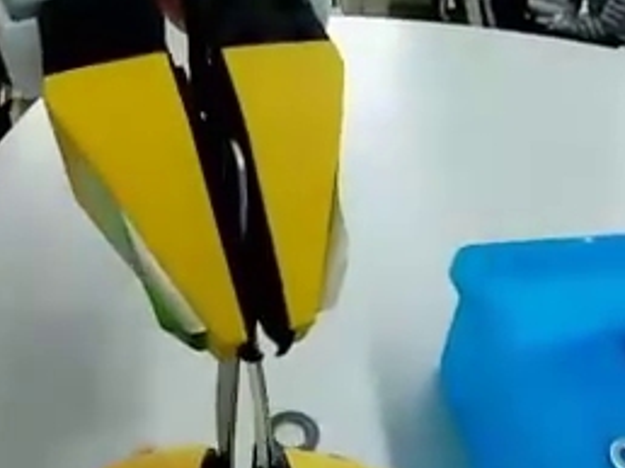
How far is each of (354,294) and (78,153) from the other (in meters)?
0.172

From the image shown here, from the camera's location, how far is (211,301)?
0.212ft

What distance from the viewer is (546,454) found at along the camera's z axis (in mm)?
114

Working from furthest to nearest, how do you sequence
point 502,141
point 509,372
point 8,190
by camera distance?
1. point 502,141
2. point 8,190
3. point 509,372

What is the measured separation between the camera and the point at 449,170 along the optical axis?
12.94 inches

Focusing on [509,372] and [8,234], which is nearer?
[509,372]

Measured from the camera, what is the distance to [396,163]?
330 millimetres

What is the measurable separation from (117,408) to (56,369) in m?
0.033

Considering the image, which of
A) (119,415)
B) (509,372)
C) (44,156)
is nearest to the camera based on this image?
(509,372)

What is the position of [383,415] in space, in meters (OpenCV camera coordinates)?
(0.027, 0.065, 0.175)

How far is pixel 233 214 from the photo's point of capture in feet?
0.245

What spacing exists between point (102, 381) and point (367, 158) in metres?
0.221

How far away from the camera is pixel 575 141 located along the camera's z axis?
38.7 centimetres

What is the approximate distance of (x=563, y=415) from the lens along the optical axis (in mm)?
173

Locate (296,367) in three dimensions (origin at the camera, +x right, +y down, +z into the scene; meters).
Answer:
(-0.005, 0.051, 0.192)

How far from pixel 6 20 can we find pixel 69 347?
0.147 m

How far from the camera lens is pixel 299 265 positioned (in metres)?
0.070

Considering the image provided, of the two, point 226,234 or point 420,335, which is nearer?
point 226,234

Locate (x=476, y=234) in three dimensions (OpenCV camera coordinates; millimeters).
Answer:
(90, 0, 271)

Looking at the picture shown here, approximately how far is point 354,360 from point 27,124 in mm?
326

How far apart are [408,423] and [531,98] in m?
0.399

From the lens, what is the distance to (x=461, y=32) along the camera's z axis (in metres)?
0.673

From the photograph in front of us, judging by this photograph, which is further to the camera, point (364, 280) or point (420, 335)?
point (364, 280)
